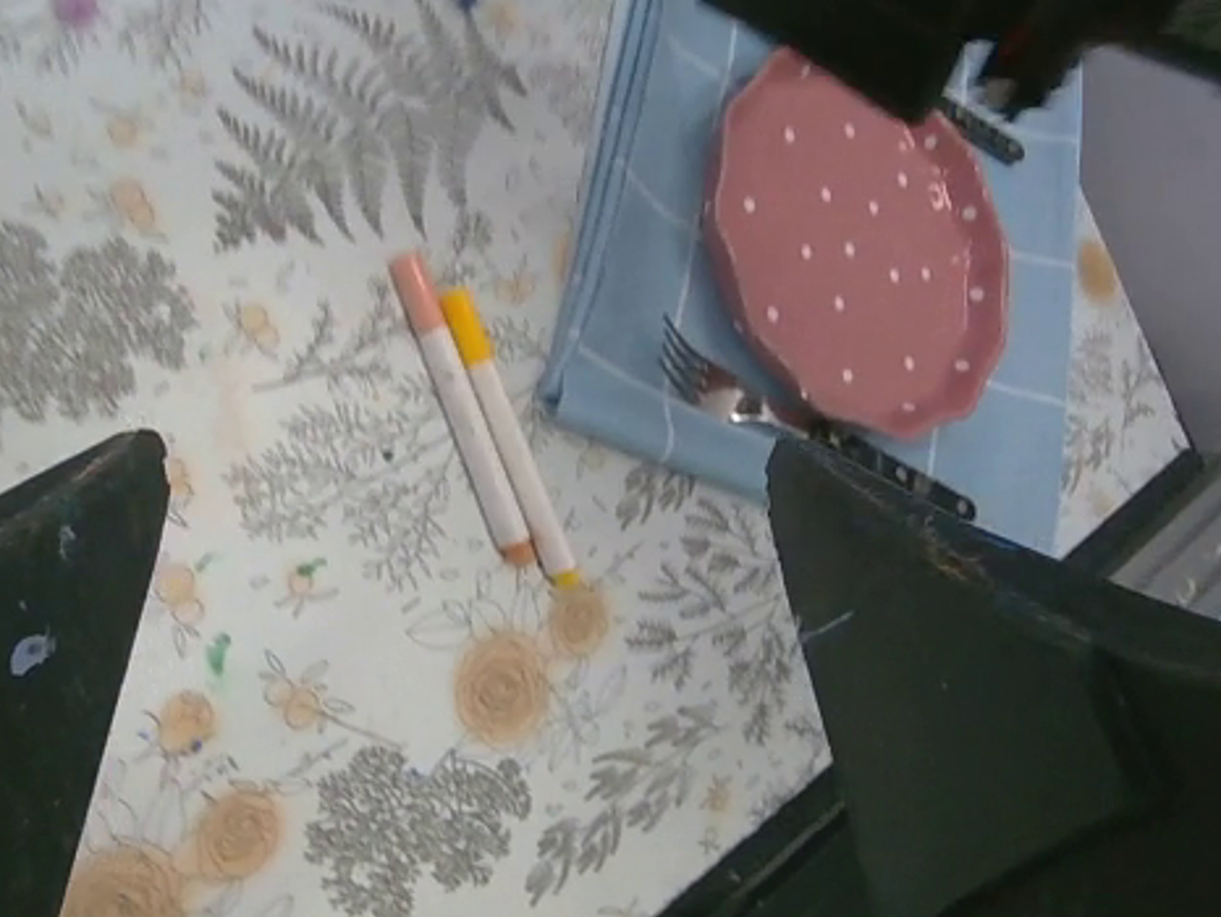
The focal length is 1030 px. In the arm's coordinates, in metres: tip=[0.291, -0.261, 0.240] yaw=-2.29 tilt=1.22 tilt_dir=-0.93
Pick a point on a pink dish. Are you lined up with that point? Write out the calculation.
Pink dish: at (852, 229)
Spot straight below the gripper: (146, 557)
Error right in the picture ~ 0.319 m
Error up in the picture ~ 0.170 m
Picture right, in the arm's axes = (cos(yaw), sin(yaw)) = (cos(-2.29), sin(-2.29)) = (-0.659, -0.752)
Picture up, in the arm's axes = (-sin(yaw), cos(yaw)) = (0.752, -0.659)
Move = error right * picture right + error up * picture up = 0.319 * (-0.659, -0.752) + 0.170 * (0.752, -0.659) = (-0.082, -0.352) m
Goal = tip + move = (0.291, -0.261) + (-0.082, -0.352) = (0.209, -0.613) m
Length of the move = sqrt((-0.082)**2 + (-0.352)**2) = 0.361 m
Lined up (within 0.02 m)? 0.361 >= 0.02, so no
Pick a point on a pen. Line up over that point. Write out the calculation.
Pen: at (457, 302)
Spot straight below the gripper: (146, 557)
Error right in the picture ~ 0.105 m
Error up in the picture ~ 0.100 m
Picture right, in the arm's axes = (cos(yaw), sin(yaw)) = (cos(-2.29), sin(-2.29)) = (-0.659, -0.752)
Picture up, in the arm's axes = (-sin(yaw), cos(yaw)) = (0.752, -0.659)
Move = error right * picture right + error up * picture up = 0.105 * (-0.659, -0.752) + 0.100 * (0.752, -0.659) = (0.006, -0.145) m
Goal = tip + move = (0.291, -0.261) + (0.006, -0.145) = (0.297, -0.406) m
Length of the move = sqrt(0.006**2 + (-0.145)**2) = 0.145 m
Already lined up (within 0.02 m)? 0.145 >= 0.02, so no
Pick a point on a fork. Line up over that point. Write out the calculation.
Fork: at (700, 381)
Spot straight below the gripper: (146, 557)
Error right in the picture ~ 0.226 m
Error up in the picture ~ 0.084 m
Picture right, in the arm's axes = (cos(yaw), sin(yaw)) = (cos(-2.29), sin(-2.29)) = (-0.659, -0.752)
Picture up, in the arm's axes = (-sin(yaw), cos(yaw)) = (0.752, -0.659)
Move = error right * picture right + error up * picture up = 0.226 * (-0.659, -0.752) + 0.084 * (0.752, -0.659) = (-0.086, -0.225) m
Goal = tip + move = (0.291, -0.261) + (-0.086, -0.225) = (0.205, -0.486) m
Length of the move = sqrt((-0.086)**2 + (-0.225)**2) = 0.241 m
Already lined up (within 0.02 m)? 0.241 >= 0.02, so no
